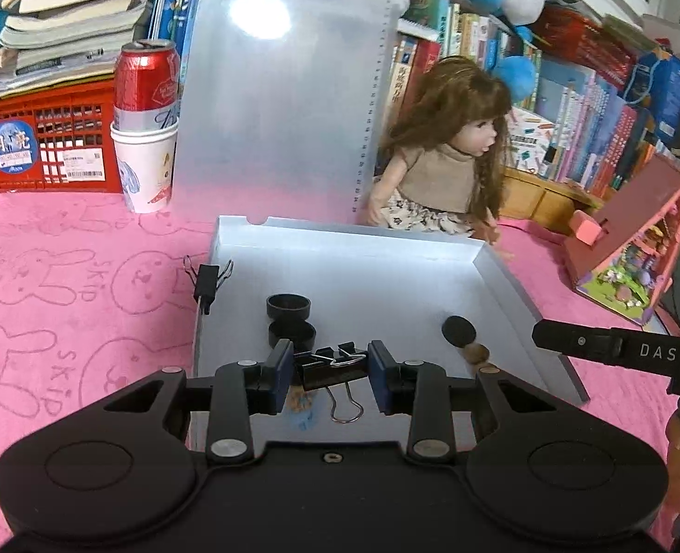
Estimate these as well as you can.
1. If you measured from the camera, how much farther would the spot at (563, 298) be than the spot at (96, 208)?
The gap is 86 mm.
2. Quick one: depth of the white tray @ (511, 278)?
338 mm or so.
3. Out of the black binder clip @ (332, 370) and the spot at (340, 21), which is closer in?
That's the black binder clip @ (332, 370).
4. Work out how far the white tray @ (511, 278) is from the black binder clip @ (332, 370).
I get 273 mm.
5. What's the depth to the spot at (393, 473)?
55 mm from the camera.
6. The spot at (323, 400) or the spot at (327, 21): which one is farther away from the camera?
The farther one is the spot at (327, 21).
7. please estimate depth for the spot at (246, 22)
279 mm or so.
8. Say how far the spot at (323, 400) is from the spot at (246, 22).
Estimated: 361 mm.
